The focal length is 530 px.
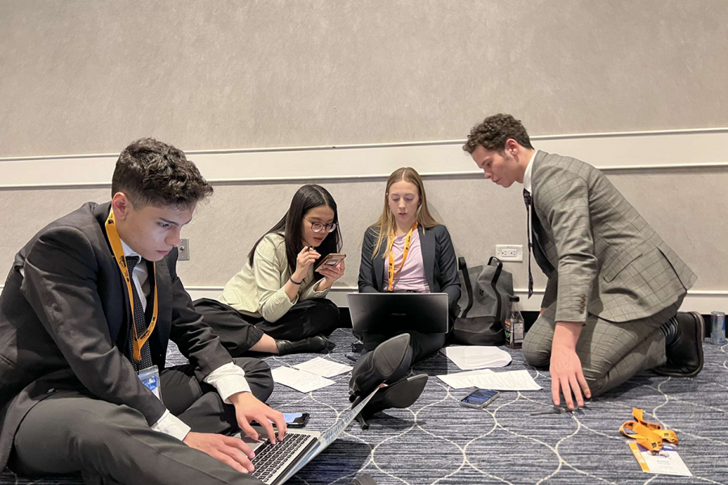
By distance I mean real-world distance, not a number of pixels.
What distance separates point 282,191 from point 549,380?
205 centimetres

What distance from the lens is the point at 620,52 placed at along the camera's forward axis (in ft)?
10.3

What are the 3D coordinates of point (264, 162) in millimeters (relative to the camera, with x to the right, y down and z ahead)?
(-675, -539, 3586)

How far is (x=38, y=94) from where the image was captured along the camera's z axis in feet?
12.6

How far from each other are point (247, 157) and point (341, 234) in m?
0.83

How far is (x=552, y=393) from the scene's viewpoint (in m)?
2.01

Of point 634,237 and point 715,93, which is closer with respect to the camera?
point 634,237

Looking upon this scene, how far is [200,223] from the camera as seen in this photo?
12.1 feet

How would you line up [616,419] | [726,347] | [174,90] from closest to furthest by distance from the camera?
[616,419] < [726,347] < [174,90]

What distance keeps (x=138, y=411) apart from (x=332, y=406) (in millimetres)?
1064

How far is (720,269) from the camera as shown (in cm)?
312

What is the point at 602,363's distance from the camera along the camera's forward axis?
2.22 metres

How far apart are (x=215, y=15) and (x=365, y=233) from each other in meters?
1.81

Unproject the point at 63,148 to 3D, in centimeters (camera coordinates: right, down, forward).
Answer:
(-218, -68, 384)

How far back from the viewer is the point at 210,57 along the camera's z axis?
3617 millimetres

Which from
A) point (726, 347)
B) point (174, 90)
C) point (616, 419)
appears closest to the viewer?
point (616, 419)

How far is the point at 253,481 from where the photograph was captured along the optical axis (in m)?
1.14

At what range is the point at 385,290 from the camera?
316cm

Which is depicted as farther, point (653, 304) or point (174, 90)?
point (174, 90)

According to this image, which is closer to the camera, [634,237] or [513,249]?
[634,237]

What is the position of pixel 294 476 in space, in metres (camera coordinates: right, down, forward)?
(-0.22, 0.73, 1.65)

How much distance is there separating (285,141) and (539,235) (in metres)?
1.86

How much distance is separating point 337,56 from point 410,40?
0.48m
